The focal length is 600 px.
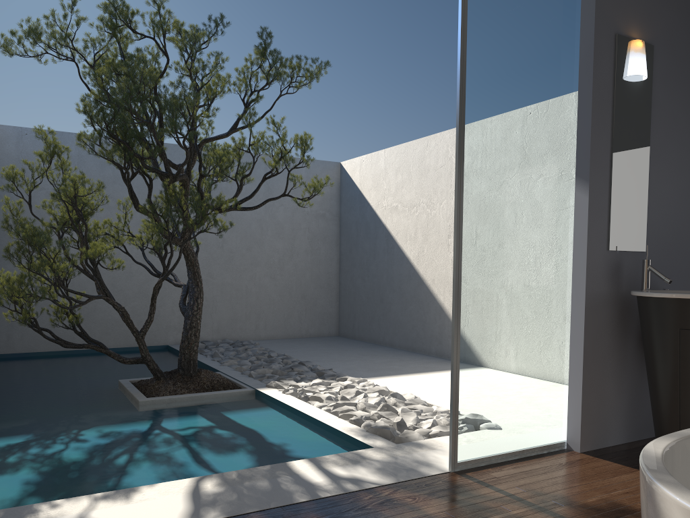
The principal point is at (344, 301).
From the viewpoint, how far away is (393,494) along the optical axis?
9.46 feet

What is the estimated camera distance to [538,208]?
3440mm

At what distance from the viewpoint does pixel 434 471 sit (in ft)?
10.6

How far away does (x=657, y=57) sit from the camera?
146 inches

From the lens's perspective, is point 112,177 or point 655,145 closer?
point 655,145

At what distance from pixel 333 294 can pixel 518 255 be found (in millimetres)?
6216

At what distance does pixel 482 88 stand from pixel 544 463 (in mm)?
2097

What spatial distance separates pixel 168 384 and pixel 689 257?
165 inches

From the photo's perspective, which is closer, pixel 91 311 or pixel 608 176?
pixel 608 176

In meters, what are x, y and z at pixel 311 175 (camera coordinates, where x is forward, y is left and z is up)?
(9.18, 0.51, 1.95)

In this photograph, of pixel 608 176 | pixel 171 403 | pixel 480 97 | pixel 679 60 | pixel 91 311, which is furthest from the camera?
pixel 91 311

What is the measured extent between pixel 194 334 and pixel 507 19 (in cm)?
357

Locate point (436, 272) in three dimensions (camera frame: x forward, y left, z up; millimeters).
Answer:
(7377, -1138, 364)

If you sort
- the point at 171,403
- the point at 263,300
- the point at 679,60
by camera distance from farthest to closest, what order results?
the point at 263,300 > the point at 171,403 > the point at 679,60

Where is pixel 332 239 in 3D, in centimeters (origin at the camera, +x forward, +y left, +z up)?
(942, 20, 99)

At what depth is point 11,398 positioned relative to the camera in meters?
5.06

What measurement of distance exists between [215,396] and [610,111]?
146 inches

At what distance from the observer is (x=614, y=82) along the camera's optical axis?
11.6 feet

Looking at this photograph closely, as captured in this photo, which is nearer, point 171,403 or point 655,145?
point 655,145

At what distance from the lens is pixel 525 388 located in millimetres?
3473

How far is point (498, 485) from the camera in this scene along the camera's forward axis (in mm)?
3015

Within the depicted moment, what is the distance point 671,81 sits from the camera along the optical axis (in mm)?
3804

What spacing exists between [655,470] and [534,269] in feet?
7.98
